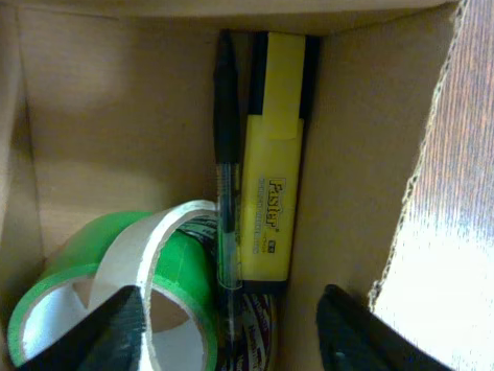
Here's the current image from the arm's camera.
The end effector reaches the yellow highlighter at (x=281, y=50) with its fingertips after moving 1.8 cm to the right, 6.1 cm up and 7.2 cm forward.
To grasp the green tape roll at (x=184, y=271), the jaws have to slide left.
